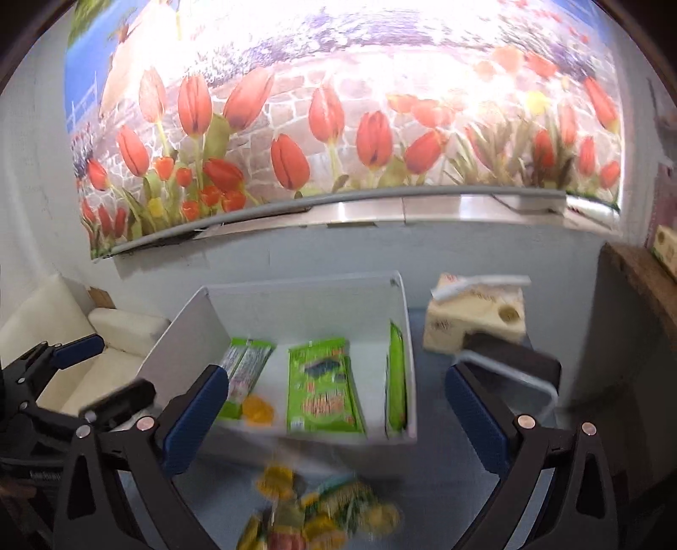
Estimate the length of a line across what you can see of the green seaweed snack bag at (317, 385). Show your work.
True span ≈ 7.7 cm
Edge pixels: (289, 385), (353, 385)
Span in pixels = 353 - 289 = 64 px
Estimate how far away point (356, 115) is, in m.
0.337
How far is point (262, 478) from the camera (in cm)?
20.4
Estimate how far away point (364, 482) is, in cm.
21.6
